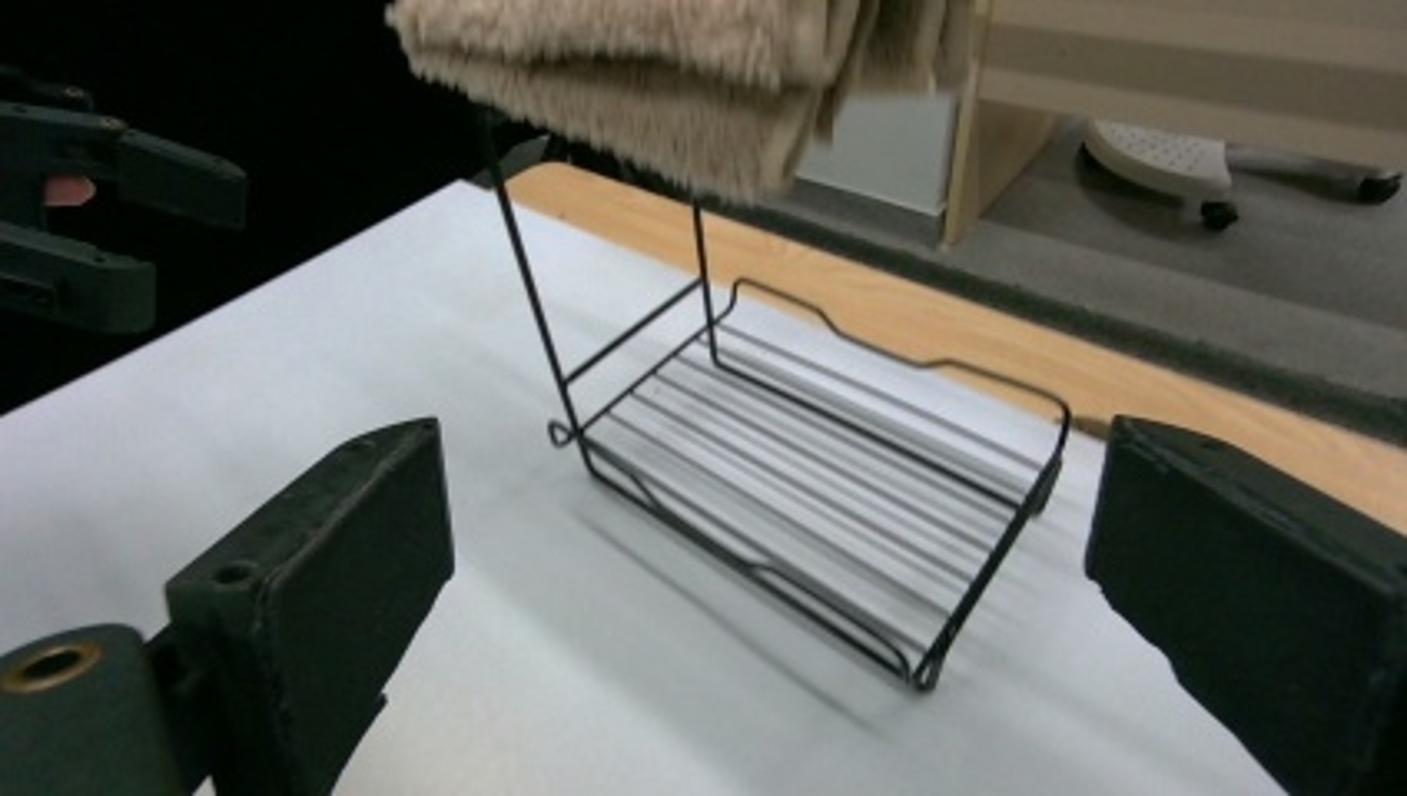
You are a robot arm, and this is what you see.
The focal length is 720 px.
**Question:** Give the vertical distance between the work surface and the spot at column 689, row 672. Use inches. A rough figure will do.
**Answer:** Its height is 0 inches.

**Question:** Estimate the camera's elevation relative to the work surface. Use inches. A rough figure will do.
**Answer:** The camera is at 11 inches.

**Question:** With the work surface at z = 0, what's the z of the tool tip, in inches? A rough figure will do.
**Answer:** I'd estimate 8 inches.

